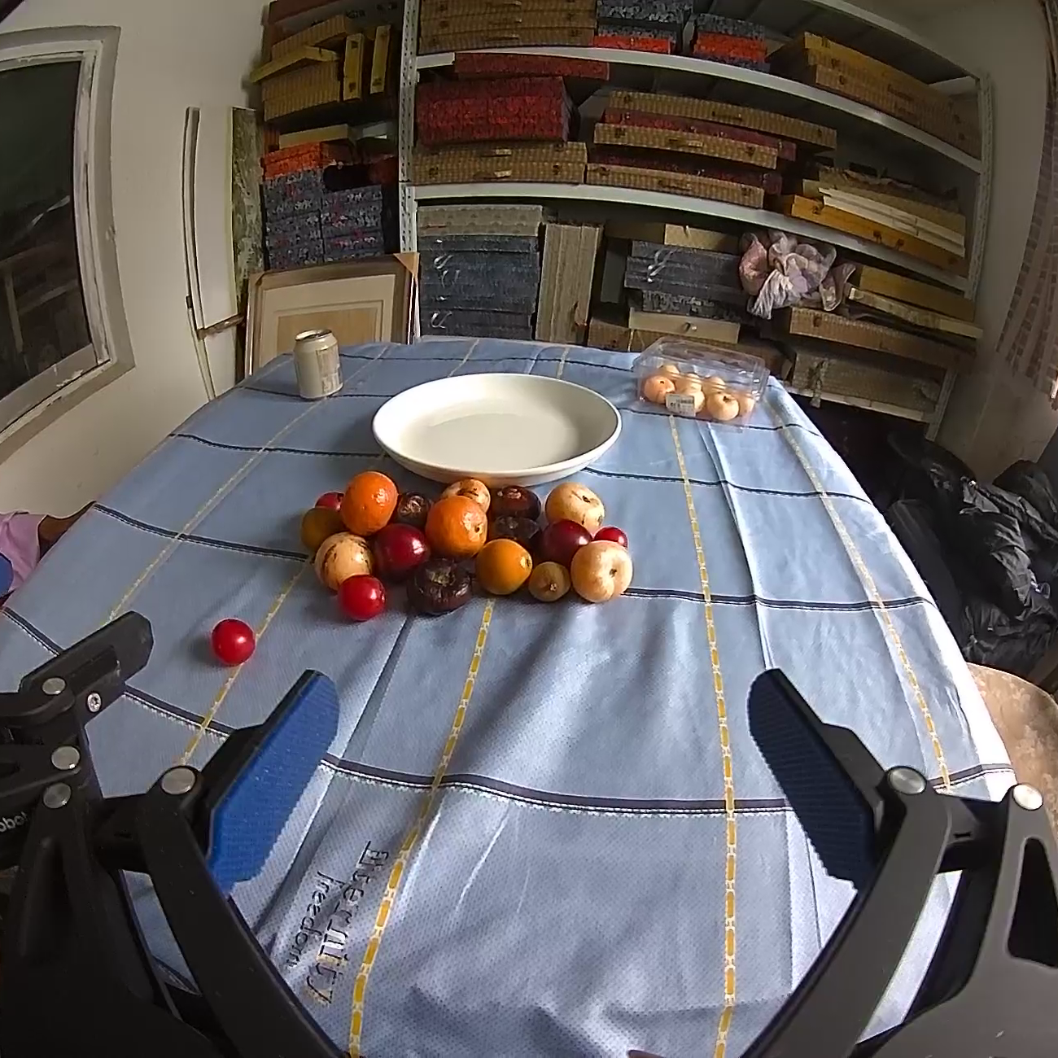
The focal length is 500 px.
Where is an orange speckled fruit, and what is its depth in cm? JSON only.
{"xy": [370, 494], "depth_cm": 34.0}
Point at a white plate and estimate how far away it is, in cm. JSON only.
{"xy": [492, 427], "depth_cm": 55.0}
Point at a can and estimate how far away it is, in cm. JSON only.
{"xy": [316, 354], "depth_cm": 59.3}
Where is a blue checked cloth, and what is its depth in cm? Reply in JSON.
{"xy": [515, 857], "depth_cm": 20.4}
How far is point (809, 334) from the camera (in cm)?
122.6
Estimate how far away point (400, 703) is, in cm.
27.5
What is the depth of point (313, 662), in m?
0.294
